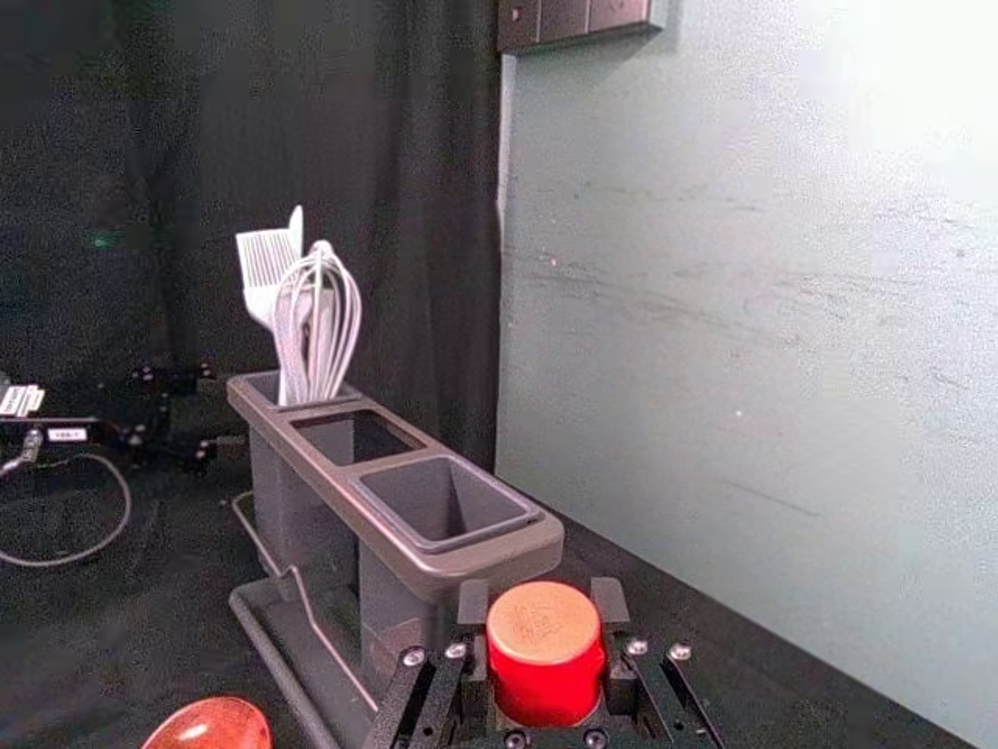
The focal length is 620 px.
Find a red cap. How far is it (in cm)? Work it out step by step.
Pixel: (541, 624)
Endpoints: (489, 660), (601, 648)
Size in the image = √((601 − 489)² + (660 − 648)²) = 113 px
True size ≈ 2.4 cm
Distance = focal length × true size ÷ size in the image = 620 × 2.4 ÷ 113 = 13.2 cm
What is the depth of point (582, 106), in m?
0.84
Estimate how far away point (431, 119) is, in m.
0.92
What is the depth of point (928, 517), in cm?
60.1
